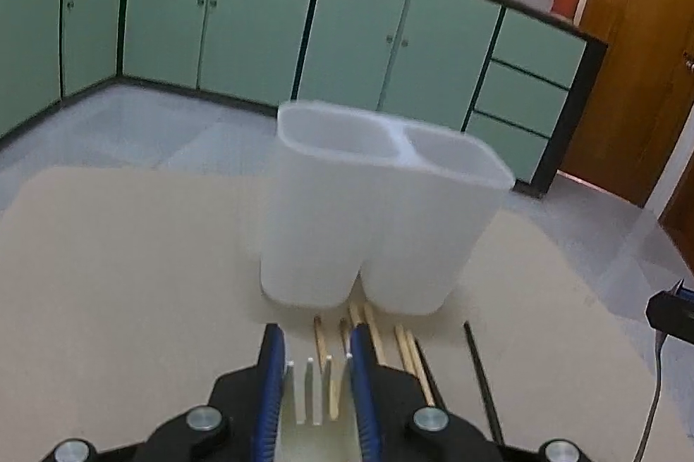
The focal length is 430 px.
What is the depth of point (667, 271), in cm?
158.1
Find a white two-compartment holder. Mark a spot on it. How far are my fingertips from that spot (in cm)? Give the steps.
Where the fingertips would meet: pixel (316, 346), depth ≈ 13.1 cm
White two-compartment holder: pixel (378, 215), depth ≈ 26.2 cm
Forward = object depth − fingertip depth = 26.2 − 13.1 = 13.1 cm
Right of the fingertips ≈ 3.7 cm
Down from the fingertips ≈ -4.6 cm
Total distance = √(forward² + right² + down²) = √(13.1² + 3.7² + (-4.6)²) = 14.4 cm
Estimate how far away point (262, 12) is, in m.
1.664
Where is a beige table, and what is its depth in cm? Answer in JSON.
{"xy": [68, 336], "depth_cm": 23.6}
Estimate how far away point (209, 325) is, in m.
0.272
